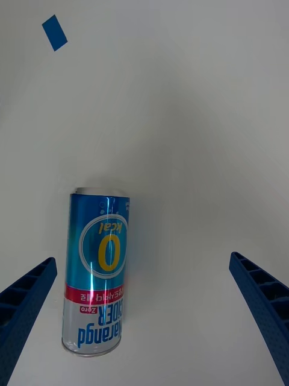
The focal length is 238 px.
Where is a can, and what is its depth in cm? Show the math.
Position in the image: (96, 271)
Opposite edges: (90, 356), (100, 192)
Span in the image = sqrt((100 - 90)^2 + (356 - 192)^2) = 164 px
Actual span: about 13.0 cm
Distance from the camera = focal length * actual span / span in the image = 238 * 13.0 / 164 = 18.9 cm
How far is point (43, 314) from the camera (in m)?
0.26
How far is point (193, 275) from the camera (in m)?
0.22
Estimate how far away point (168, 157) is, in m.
0.23
